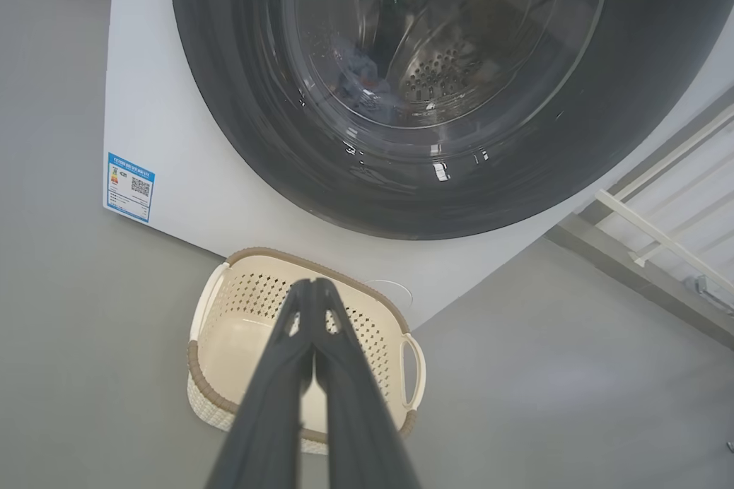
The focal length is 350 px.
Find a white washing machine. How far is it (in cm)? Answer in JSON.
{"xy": [368, 126], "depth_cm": 40.0}
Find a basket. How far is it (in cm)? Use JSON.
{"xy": [252, 279], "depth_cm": 47.9}
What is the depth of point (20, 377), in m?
0.358
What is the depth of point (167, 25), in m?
0.328
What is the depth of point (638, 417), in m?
0.811
